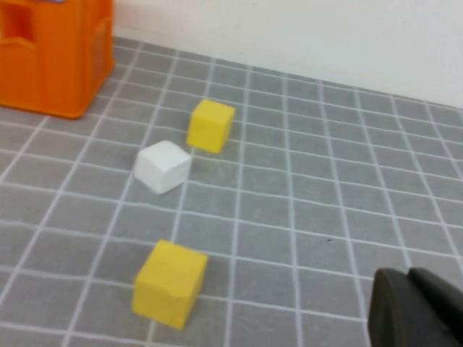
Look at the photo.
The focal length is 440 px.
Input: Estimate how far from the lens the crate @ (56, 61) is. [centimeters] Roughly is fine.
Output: Close to 40 cm.
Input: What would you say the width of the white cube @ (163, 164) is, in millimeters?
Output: I'd put it at 45 mm.
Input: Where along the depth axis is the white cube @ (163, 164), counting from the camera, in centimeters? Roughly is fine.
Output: Looks like 36 cm.
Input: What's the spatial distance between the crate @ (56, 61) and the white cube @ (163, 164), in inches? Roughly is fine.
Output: Around 6 in, point to point.
